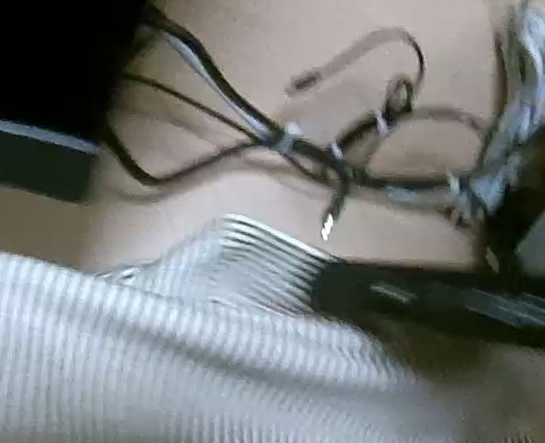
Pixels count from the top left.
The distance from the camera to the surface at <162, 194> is 34.4 centimeters.
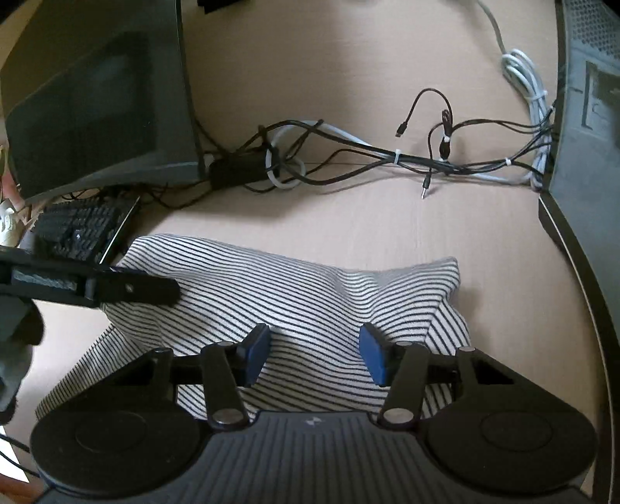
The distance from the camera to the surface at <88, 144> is 28.4 centimeters.
